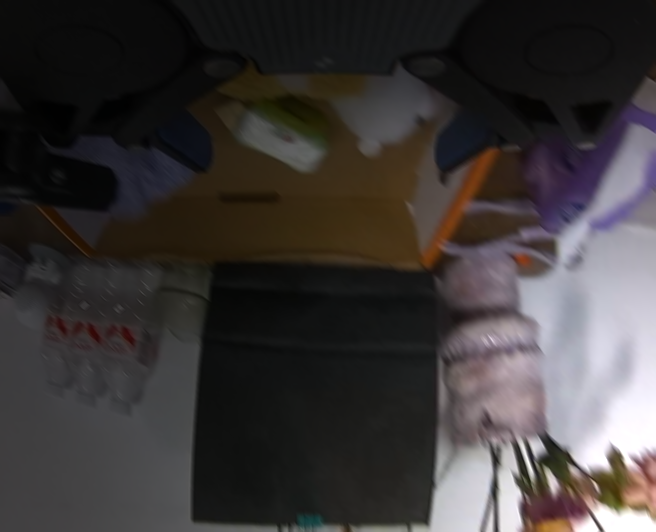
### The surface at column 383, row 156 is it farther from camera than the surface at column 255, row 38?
Yes.

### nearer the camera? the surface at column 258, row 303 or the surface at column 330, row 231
surface at column 330, row 231

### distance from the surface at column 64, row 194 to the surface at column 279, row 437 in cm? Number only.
30.4

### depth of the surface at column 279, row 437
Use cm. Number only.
32.2

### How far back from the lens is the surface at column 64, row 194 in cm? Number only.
9.6

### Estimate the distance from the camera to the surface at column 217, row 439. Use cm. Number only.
30.9

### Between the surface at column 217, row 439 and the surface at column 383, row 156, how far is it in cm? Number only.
31.0

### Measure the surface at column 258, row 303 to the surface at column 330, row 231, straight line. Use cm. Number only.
12.1

